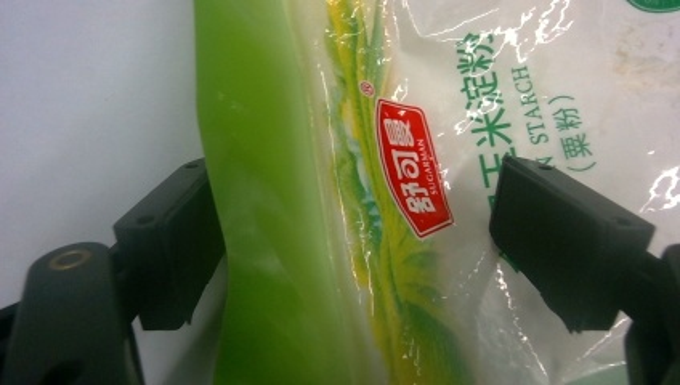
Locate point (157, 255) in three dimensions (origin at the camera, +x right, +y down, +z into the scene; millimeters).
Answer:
(-37, 13, 70)

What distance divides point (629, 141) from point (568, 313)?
0.075 meters

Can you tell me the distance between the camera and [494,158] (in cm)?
10.3

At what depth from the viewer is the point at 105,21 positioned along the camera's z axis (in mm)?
117

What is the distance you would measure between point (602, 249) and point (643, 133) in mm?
76

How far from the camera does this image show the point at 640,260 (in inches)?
2.66

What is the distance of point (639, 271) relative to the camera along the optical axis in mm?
67

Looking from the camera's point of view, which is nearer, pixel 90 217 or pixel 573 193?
pixel 573 193

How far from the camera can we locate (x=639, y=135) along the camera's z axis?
11.7cm

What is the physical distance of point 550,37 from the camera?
0.407 feet

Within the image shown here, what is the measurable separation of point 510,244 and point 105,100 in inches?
5.08

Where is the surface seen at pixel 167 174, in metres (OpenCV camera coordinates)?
(-0.053, -0.006, 0.106)

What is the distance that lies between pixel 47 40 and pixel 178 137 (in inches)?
2.10

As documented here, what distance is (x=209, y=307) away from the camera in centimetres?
9.2

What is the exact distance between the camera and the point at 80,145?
0.104 m

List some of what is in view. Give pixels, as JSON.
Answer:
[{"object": "bag", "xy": [384, 193]}]
